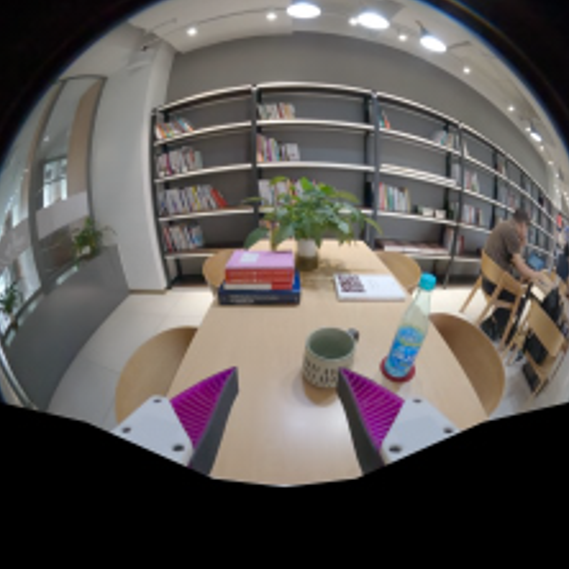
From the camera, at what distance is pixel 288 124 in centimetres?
160.5

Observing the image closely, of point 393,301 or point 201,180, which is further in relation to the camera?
point 201,180

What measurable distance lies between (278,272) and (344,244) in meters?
0.698

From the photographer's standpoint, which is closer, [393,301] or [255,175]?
[393,301]

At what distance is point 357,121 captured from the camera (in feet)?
5.597

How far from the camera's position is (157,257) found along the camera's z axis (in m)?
2.117

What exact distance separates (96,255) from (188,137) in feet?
5.070

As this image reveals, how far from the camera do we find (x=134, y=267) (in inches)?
84.08

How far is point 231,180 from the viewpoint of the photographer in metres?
2.053

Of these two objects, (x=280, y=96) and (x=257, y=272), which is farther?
(x=280, y=96)

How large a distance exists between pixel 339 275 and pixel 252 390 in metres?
0.544

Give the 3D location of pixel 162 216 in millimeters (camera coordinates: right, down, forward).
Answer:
(-1255, -699, 1990)

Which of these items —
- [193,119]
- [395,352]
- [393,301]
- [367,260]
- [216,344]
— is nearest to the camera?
[395,352]

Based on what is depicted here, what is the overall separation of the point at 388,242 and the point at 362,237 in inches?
11.34

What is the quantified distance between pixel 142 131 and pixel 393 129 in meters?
2.542

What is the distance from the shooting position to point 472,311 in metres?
1.735

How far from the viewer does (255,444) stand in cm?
30.0

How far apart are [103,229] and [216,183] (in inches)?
58.55

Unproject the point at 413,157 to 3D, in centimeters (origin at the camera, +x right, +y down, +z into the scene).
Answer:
(138.7, -136.1, 180.6)

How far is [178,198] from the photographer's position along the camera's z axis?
1.975 m

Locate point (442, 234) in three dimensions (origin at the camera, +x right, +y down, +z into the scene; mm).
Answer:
(1956, -619, 2220)

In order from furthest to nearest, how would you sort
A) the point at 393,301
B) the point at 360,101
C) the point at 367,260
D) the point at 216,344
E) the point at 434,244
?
the point at 434,244 > the point at 360,101 > the point at 367,260 > the point at 393,301 > the point at 216,344

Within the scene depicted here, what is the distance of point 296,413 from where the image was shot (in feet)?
1.170
